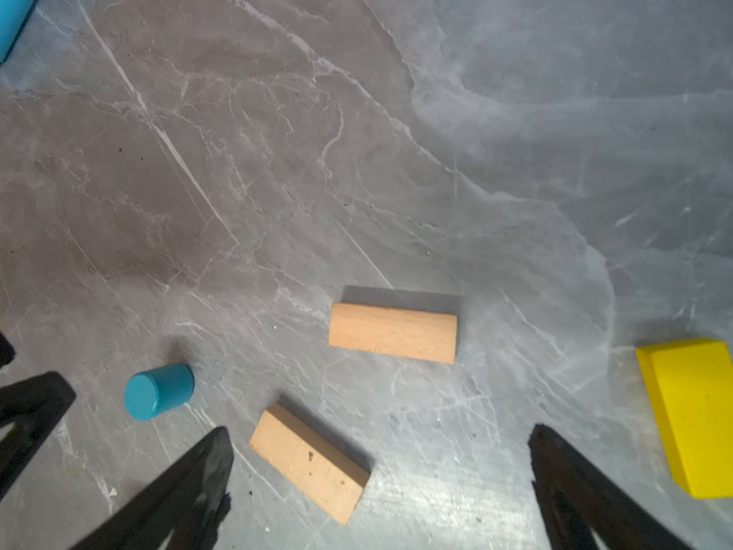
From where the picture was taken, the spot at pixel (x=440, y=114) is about 0.19 m away.
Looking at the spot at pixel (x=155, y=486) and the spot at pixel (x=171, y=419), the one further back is the spot at pixel (x=171, y=419).
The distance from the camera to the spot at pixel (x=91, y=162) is 0.29 m.
